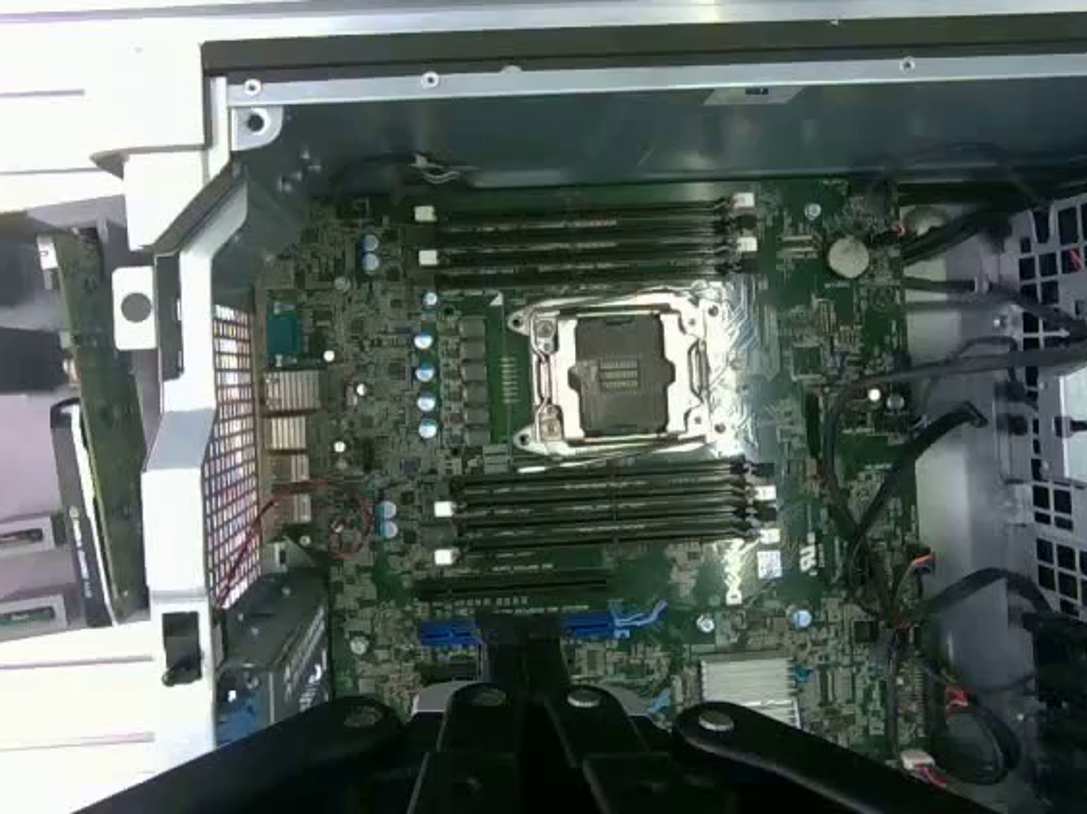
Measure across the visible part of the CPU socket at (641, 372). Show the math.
True span ≈ 8.4 cm
Edges: (532, 378), (709, 369)
Span in the image = √((709 - 532)² + (378 - 369)²) = 177 px
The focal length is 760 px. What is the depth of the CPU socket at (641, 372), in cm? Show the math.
Distance from the camera = focal length · true span / span in the image = 760 · 8.4 / 177 = 36.1 cm
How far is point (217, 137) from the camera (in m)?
0.213
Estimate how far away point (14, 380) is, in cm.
34.0
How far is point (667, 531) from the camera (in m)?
0.360
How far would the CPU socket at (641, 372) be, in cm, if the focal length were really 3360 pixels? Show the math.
Distance from the camera = focal length · true span / span in the image = 3360 · 8.4 / 177 = 159.5 cm
